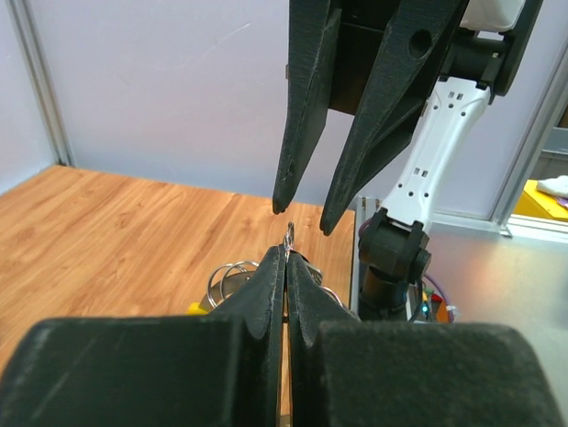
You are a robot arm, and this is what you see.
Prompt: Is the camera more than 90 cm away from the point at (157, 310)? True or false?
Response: False

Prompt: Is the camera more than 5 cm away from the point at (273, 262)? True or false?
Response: True

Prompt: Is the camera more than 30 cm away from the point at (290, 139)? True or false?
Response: False

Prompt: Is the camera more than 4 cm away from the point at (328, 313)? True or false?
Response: True

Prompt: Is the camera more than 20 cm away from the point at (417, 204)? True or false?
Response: True

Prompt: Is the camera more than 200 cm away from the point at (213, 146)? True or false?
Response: False

